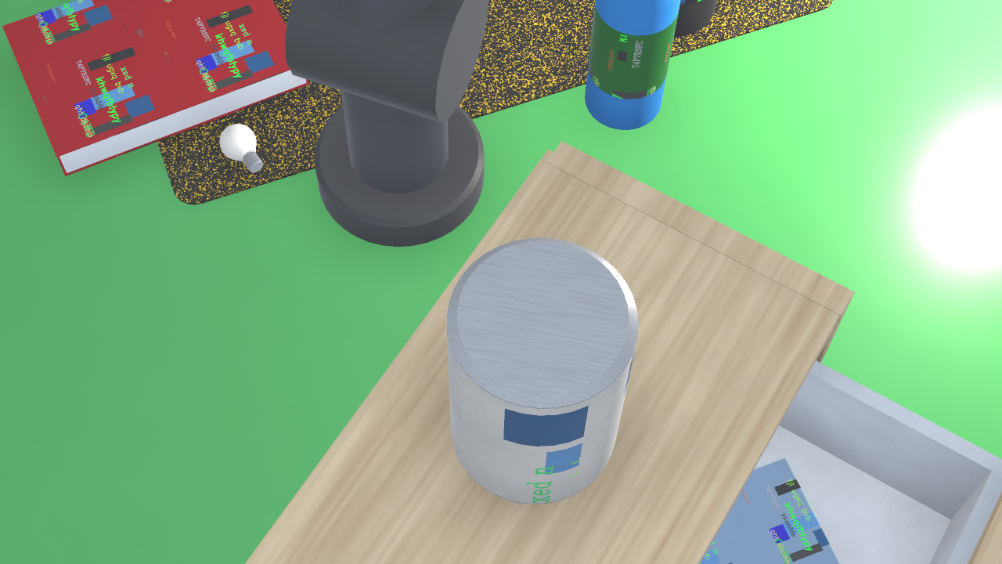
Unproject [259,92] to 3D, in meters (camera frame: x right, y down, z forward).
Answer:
(-0.186, -0.146, 1.120)

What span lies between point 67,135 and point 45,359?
0.17 meters

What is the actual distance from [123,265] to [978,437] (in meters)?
0.62

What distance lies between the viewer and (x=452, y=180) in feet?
3.46

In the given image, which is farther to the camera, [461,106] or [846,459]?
[461,106]

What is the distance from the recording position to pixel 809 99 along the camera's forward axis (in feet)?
3.75

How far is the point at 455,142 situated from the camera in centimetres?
107.1

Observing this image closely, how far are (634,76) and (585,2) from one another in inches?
5.73

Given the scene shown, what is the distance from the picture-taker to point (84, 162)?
1093 millimetres

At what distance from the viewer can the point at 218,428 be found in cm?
99.9

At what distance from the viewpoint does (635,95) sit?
1084 millimetres

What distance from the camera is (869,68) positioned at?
1157 mm

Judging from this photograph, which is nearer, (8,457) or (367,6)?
(367,6)

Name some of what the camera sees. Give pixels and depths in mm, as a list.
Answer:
- can [538,367]: 546 mm

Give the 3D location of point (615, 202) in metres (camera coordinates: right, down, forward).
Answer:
(0.056, -0.039, 0.712)

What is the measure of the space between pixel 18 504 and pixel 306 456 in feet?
0.63

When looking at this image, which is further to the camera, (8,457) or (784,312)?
(8,457)

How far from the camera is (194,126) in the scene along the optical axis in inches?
43.94
